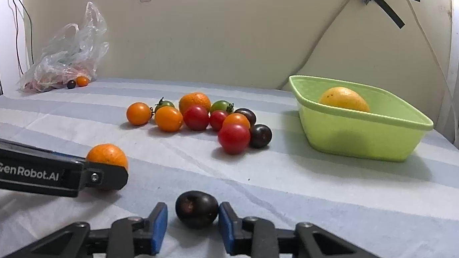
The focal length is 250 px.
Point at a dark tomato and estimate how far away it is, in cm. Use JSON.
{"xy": [197, 209], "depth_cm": 13.9}
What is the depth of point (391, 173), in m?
0.193
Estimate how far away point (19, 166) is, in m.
0.109
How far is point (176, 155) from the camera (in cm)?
24.5
